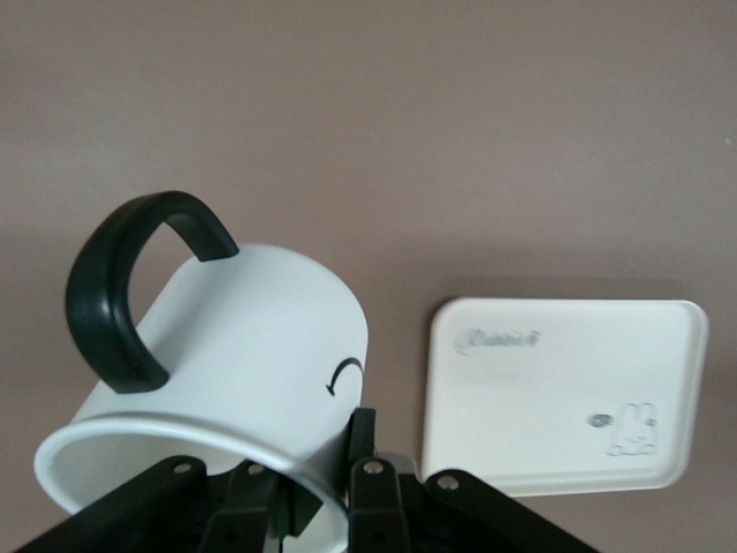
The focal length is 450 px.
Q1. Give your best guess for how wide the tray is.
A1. 223 mm.

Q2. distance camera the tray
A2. 484 mm.

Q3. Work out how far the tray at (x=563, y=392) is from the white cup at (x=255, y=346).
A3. 443 mm.

